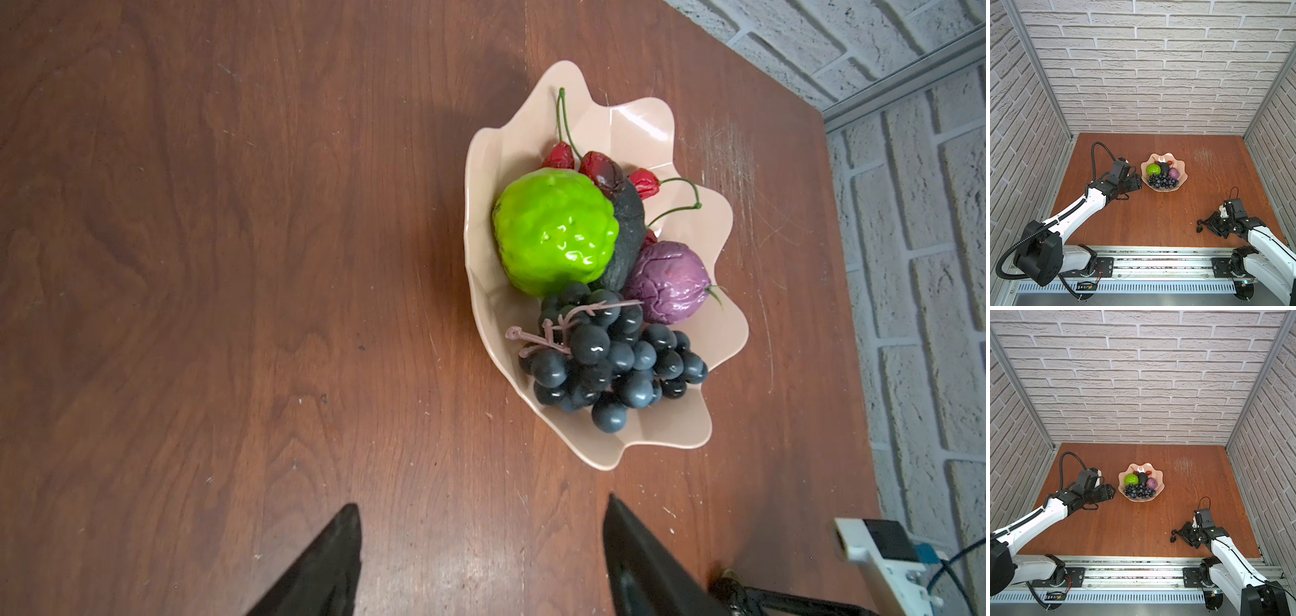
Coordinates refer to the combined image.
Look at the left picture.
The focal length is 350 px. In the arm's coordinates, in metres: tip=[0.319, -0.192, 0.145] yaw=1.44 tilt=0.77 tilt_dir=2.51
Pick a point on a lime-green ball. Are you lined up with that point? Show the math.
Lime-green ball: at (555, 229)
Spot straight below the gripper: (388, 447)
Offset right in the picture ≈ 0.080 m
Offset up in the picture ≈ 0.121 m
Picture right, in the arm's axes = (cos(yaw), sin(yaw)) = (cos(1.44), sin(1.44)) = (0.130, 0.991)
Picture up, in the arm's axes = (-sin(yaw), cos(yaw)) = (-0.991, 0.130)
Move = offset right × picture right + offset up × picture up = 0.080 × (0.130, 0.991) + 0.121 × (-0.991, 0.130) = (-0.110, 0.095) m
Goal = tip + move = (0.319, -0.192) + (-0.110, 0.095) = (0.209, -0.097) m
Length of the move = √((-0.110)² + 0.095²) = 0.145 m
Lined up (within 0.02 m)? 0.145 ≥ 0.02, so no
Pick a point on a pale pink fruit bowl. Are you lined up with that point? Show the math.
Pale pink fruit bowl: at (668, 439)
Spot straight below the gripper: (388, 447)
Offset right in the picture ≈ 0.176 m
Offset up in the picture ≈ 0.002 m
Picture right, in the arm's axes = (cos(yaw), sin(yaw)) = (cos(1.44), sin(1.44)) = (0.130, 0.991)
Picture up, in the arm's axes = (-sin(yaw), cos(yaw)) = (-0.991, 0.130)
Move = offset right × picture right + offset up × picture up = 0.176 × (0.130, 0.991) + 0.002 × (-0.991, 0.130) = (0.021, 0.175) m
Goal = tip + move = (0.319, -0.192) + (0.021, 0.175) = (0.340, -0.017) m
Length of the move = √(0.021² + 0.175²) = 0.176 m
Lined up (within 0.02 m)? 0.176 ≥ 0.02, so no
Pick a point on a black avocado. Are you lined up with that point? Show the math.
Black avocado: at (627, 229)
Spot straight below the gripper: (388, 447)
Offset right in the picture ≈ 0.156 m
Offset up in the picture ≈ 0.142 m
Picture right, in the arm's axes = (cos(yaw), sin(yaw)) = (cos(1.44), sin(1.44)) = (0.130, 0.991)
Picture up, in the arm's axes = (-sin(yaw), cos(yaw)) = (-0.991, 0.130)
Move = offset right × picture right + offset up × picture up = 0.156 × (0.130, 0.991) + 0.142 × (-0.991, 0.130) = (-0.120, 0.173) m
Goal = tip + move = (0.319, -0.192) + (-0.120, 0.173) = (0.199, -0.019) m
Length of the move = √((-0.120)² + 0.173²) = 0.211 m
Lined up (within 0.02 m)? 0.211 ≥ 0.02, so no
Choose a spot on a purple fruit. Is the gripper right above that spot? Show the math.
Purple fruit: at (667, 281)
Spot straight below the gripper: (388, 447)
Offset right in the picture ≈ 0.184 m
Offset up in the picture ≈ 0.106 m
Picture right, in the arm's axes = (cos(yaw), sin(yaw)) = (cos(1.44), sin(1.44)) = (0.130, 0.991)
Picture up, in the arm's axes = (-sin(yaw), cos(yaw)) = (-0.991, 0.130)
Move = offset right × picture right + offset up × picture up = 0.184 × (0.130, 0.991) + 0.106 × (-0.991, 0.130) = (-0.081, 0.196) m
Goal = tip + move = (0.319, -0.192) + (-0.081, 0.196) = (0.238, 0.004) m
Length of the move = √((-0.081)² + 0.196²) = 0.212 m
Lined up (within 0.02 m)? 0.212 ≥ 0.02, so no
